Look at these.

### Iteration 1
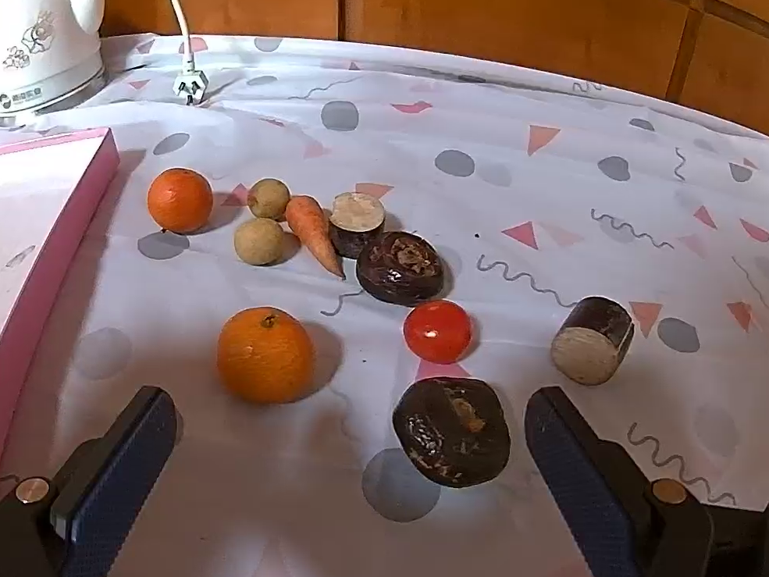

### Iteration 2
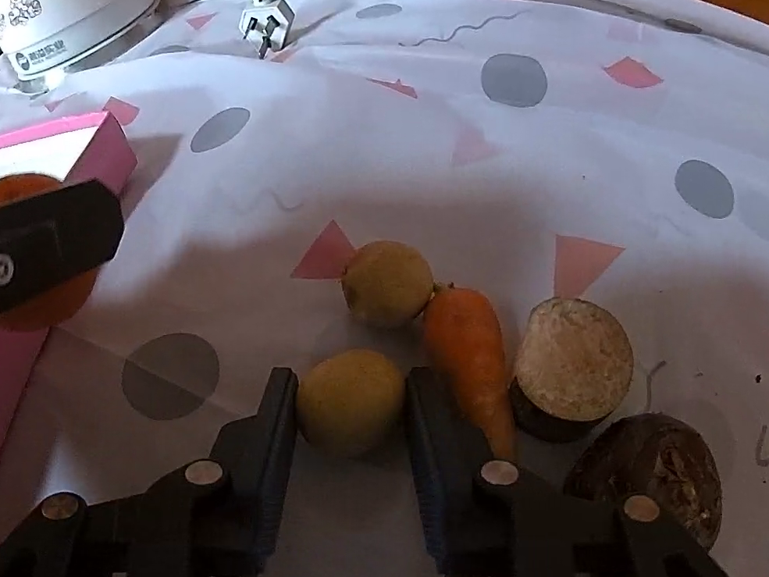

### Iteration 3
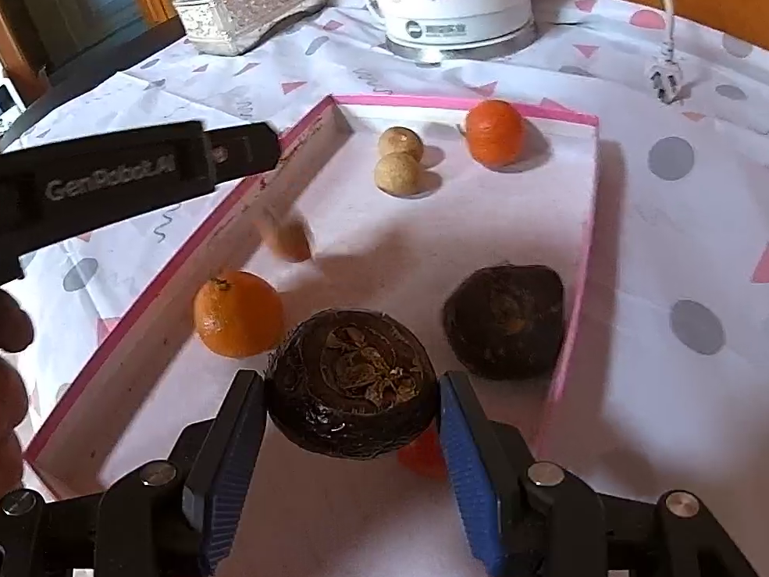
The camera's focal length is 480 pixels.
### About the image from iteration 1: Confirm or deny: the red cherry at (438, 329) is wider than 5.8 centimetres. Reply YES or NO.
NO

